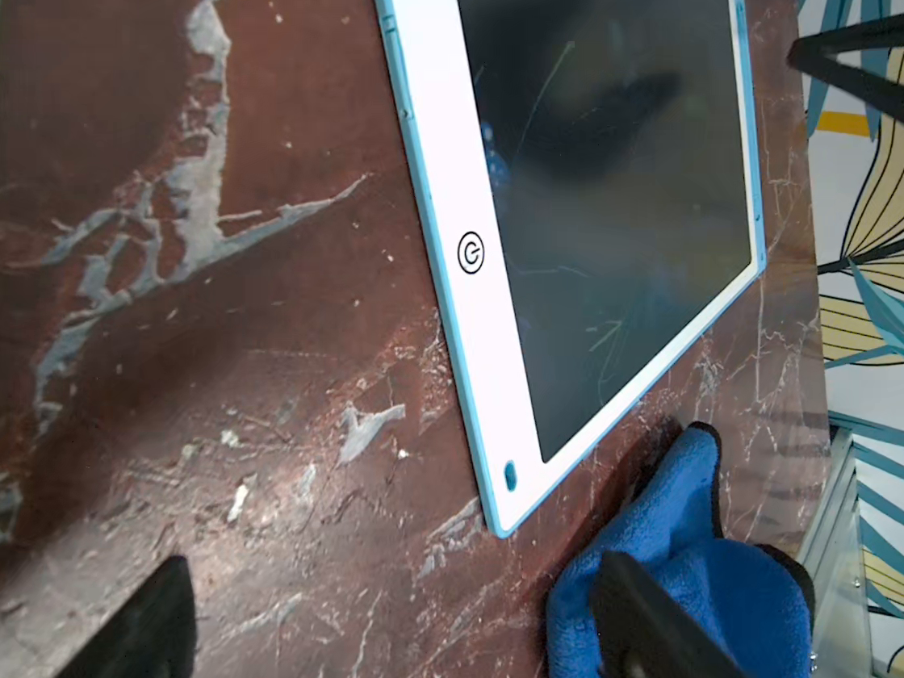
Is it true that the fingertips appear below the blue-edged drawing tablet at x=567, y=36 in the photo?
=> yes
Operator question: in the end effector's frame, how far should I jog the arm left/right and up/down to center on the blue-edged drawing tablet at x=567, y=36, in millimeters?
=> right by 65 mm, then up by 68 mm
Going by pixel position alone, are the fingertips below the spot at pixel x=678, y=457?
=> yes
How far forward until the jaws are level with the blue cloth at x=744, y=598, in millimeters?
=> around 90 mm
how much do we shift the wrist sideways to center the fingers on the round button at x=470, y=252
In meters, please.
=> right by 0.023 m
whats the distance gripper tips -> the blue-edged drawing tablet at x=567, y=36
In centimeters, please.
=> around 18.7 cm
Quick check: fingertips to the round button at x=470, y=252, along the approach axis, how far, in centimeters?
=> around 9.6 cm
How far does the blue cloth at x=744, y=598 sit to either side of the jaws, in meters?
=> right by 0.154 m
